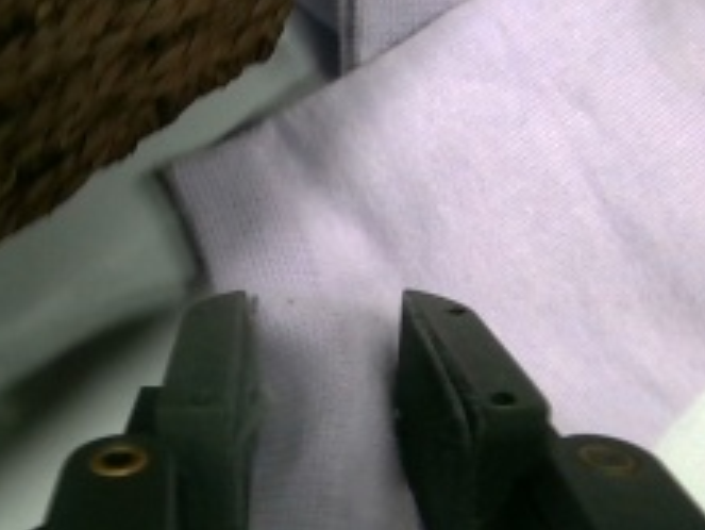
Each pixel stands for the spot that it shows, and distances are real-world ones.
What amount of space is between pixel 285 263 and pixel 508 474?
0.138 feet

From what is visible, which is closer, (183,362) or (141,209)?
(183,362)

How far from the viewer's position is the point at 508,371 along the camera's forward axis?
7.9 cm

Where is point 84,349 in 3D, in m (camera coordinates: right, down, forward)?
(-0.042, 0.013, 0.104)

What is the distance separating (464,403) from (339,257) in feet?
0.111

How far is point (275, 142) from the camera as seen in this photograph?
0.106m

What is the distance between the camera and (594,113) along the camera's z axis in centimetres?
11.7

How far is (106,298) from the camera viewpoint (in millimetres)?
108

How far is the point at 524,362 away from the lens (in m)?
0.104

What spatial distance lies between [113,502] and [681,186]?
0.098 metres

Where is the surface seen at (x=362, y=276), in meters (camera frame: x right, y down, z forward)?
(0.001, 0.002, 0.101)

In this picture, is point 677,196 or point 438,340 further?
point 677,196

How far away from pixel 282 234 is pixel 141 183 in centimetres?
3.3

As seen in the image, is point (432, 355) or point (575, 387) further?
point (575, 387)

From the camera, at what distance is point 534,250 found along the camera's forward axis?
0.360 ft

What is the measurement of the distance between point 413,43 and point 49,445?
0.084m

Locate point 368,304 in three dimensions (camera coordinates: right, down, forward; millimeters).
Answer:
(2, 6, 100)

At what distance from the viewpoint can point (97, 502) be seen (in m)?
0.059

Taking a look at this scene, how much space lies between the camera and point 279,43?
137 mm

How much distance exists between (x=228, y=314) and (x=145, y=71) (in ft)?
0.136

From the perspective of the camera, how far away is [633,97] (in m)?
0.119
